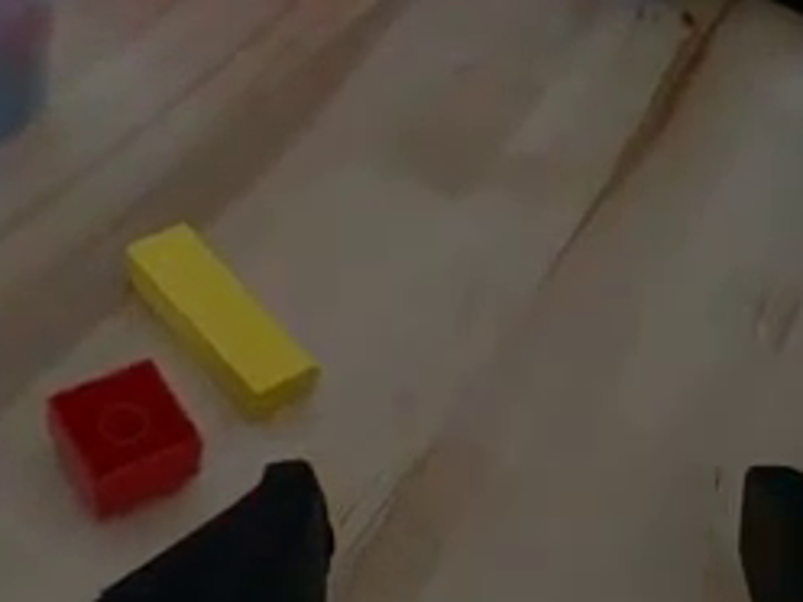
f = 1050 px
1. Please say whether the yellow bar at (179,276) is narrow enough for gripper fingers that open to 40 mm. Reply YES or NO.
YES
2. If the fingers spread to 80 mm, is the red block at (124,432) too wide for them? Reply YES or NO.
NO
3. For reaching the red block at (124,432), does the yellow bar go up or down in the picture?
down
